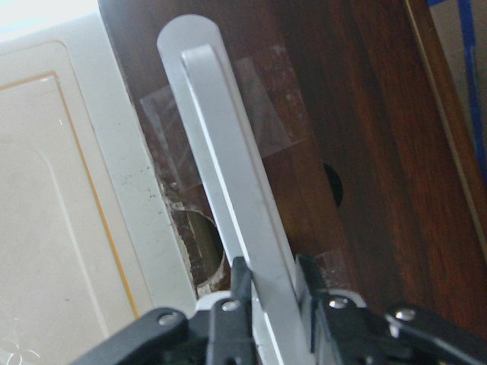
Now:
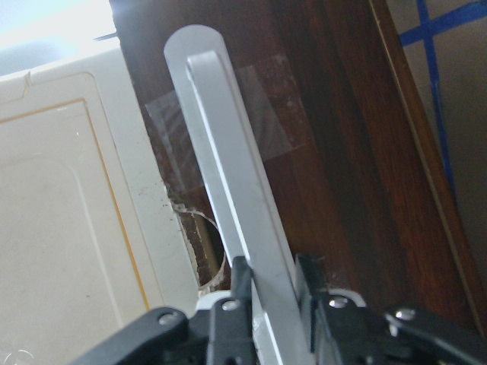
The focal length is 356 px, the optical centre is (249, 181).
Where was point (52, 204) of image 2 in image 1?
[22, 196]
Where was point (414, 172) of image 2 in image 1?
[440, 155]
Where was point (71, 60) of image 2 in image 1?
[39, 26]
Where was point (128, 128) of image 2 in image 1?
[107, 107]
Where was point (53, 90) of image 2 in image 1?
[18, 62]
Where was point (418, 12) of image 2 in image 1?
out of view
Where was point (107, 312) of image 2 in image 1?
[90, 317]
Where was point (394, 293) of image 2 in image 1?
[415, 293]
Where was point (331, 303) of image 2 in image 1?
on the gripper
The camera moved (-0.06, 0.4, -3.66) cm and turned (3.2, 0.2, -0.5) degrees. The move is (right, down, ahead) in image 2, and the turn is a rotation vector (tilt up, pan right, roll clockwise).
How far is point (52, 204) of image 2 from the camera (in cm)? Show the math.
Match in image 1: (22, 196)
Lens distortion: small
Corrected for the turn = (22, 196) rotated by (-3.2, -0.2, 0.5) degrees = (19, 214)
Disparity in x = 19 − 52 = -33 px
Pixels from centre = 19 − 249 = -230 px
Depth = (focal length × move right − pixels from centre × move ahead) ÷ disparity = (356 × (-0.06) − (-230) × (-3.66)) ÷ (-33) = (-21.36 − 841.8) ÷ (-33) = -863.16 ÷ (-33) = 26.2 cm
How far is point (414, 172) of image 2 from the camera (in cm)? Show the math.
Match in image 1: (440, 155)
Lens distortion: small
Corrected for the turn = (440, 155) rotated by (-3.2, -0.2, 0.5) degrees = (438, 177)
Disparity in x = 438 − 414 = 24 px
Pixels from centre = 438 − 249 = 189 px
Depth = (focal length × move right − pixels from centre × move ahead) ÷ disparity = (356 × (-0.06) − 189 × (-3.66)) ÷ 24 = (-21.36 − (-691.74)) ÷ 24 = 670.38 ÷ 24 = 27.9 cm
